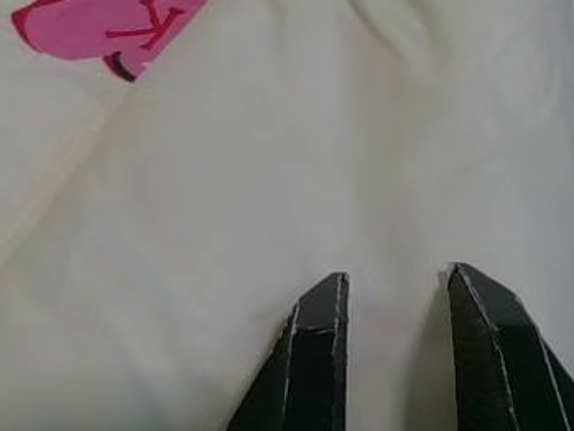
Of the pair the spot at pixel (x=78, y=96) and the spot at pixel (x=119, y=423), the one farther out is the spot at pixel (x=78, y=96).
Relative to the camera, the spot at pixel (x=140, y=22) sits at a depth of 225 millimetres.
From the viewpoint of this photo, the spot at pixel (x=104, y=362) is 103 millimetres away.
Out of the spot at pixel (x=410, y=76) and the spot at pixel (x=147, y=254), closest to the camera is the spot at pixel (x=147, y=254).
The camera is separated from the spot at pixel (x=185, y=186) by 127 millimetres.
